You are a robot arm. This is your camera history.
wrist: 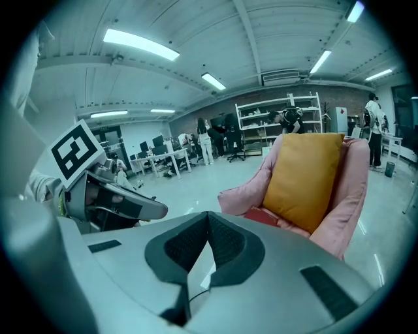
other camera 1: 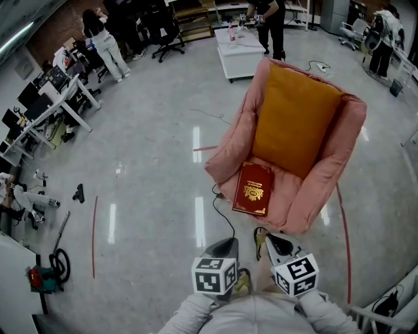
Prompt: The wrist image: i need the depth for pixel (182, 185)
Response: Pixel (182, 185) sits about 7.2 feet away.

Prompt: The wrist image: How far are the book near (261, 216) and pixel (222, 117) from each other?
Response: About 12.8 feet.

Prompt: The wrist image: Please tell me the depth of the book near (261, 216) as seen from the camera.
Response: The depth is 1.5 feet.

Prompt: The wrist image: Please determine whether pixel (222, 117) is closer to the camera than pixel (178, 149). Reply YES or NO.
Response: NO

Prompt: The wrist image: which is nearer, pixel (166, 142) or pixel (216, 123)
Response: Pixel (166, 142) is in front.

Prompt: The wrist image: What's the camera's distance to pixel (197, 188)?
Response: About 6.5 feet from the camera.

